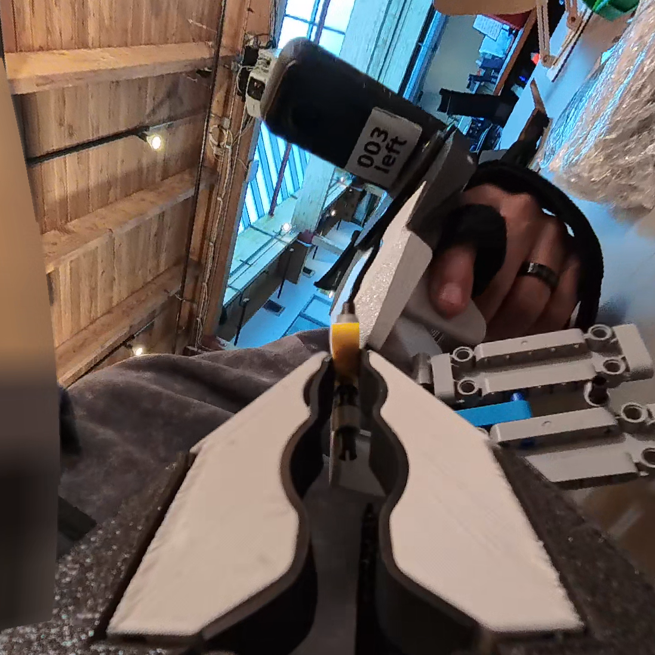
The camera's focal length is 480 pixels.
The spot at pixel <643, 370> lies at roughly 5.7 inches from the camera.
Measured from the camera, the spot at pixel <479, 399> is 6.1 inches away.
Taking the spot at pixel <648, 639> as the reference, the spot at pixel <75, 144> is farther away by 161.9 inches.
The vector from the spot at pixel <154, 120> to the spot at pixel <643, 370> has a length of 214.0 inches.
